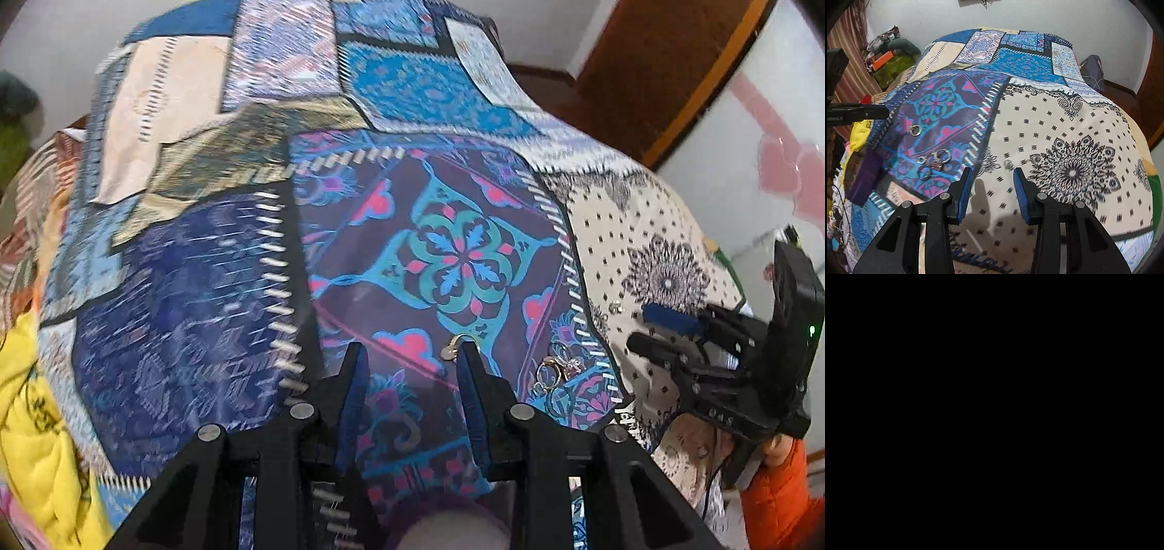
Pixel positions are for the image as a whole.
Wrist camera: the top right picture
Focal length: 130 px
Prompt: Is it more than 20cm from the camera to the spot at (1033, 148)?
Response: no

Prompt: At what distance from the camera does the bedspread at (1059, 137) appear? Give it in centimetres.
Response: 15.2cm.

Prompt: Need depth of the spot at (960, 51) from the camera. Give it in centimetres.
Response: The depth is 48.5cm.

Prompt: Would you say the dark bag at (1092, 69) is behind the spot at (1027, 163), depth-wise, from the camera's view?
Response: yes

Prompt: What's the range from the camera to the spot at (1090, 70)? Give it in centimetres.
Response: Maybe 84.1cm.

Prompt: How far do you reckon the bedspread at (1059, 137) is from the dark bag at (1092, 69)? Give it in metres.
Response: Around 1.296m.

